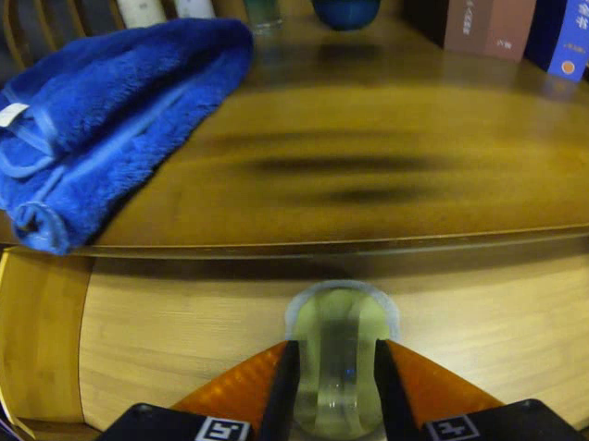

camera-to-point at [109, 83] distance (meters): 0.108
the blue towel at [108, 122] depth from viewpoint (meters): 0.117
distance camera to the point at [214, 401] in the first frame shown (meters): 0.081
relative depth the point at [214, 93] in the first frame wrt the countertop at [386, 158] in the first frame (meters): 0.043
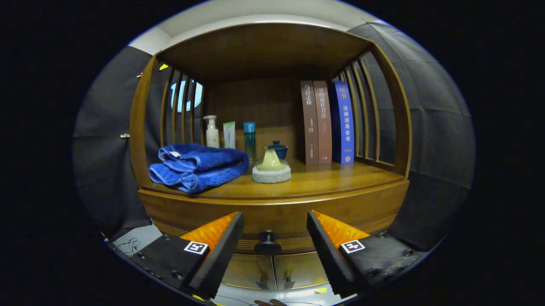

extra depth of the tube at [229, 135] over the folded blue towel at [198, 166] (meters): 0.219
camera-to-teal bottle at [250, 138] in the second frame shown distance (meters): 0.427
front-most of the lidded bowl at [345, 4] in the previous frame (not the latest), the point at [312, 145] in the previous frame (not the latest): point at [312, 145] in the previous frame (not the latest)
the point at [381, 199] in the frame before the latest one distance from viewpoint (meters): 0.109
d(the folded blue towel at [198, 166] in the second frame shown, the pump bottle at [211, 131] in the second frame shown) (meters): 0.261
